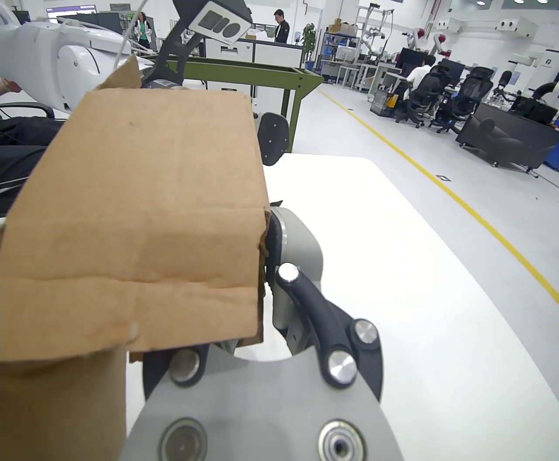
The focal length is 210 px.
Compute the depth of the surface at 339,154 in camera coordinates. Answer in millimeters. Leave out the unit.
2383

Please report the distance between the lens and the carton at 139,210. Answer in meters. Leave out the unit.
0.066

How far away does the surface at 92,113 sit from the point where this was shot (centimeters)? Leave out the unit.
9.2

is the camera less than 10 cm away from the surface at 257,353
No

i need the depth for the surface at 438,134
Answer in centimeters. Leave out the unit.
351.3

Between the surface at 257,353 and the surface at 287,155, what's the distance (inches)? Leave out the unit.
19.8

